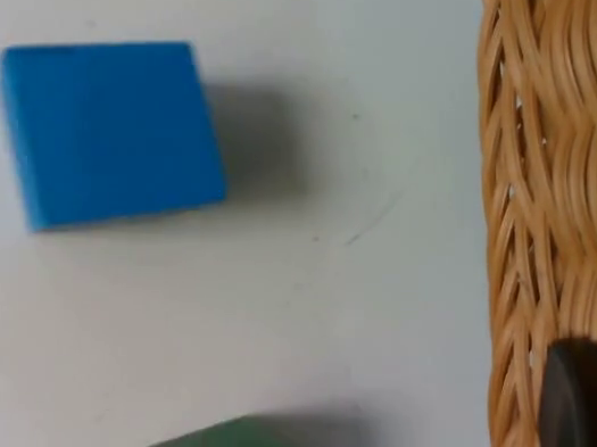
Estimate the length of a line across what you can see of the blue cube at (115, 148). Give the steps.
True size ≈ 4.9 cm
Opposite edges: (100, 44), (125, 216)
Size in pixels = √((125 − 100)² + (216 − 44)²) = 174 px
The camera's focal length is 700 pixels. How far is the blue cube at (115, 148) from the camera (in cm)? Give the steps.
Distance from the camera = focal length × true size / size in pixels = 700 × 4.9 / 174 = 19.7 cm
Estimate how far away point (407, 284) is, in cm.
30.1
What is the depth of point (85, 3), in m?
0.25
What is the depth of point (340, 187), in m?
0.29
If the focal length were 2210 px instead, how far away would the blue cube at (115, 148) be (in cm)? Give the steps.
Distance from the camera = focal length × true size / size in pixels = 2210 × 4.9 / 174 = 62.2 cm
